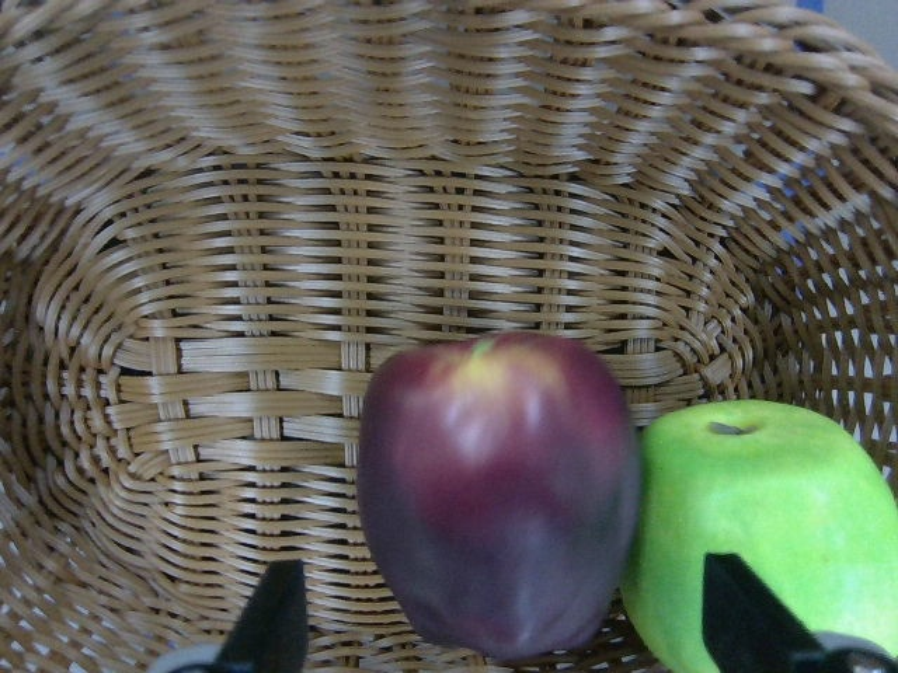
For a narrow frame that holds only half the photo, left or right, which half should go in so the green apple at <759, 480> is excluded?
=> Left.
From the middle of the image, which direction, right or left, should a sideways sweep go so that it reaches the border having never met the green apple at <759, 480>?
=> Left.
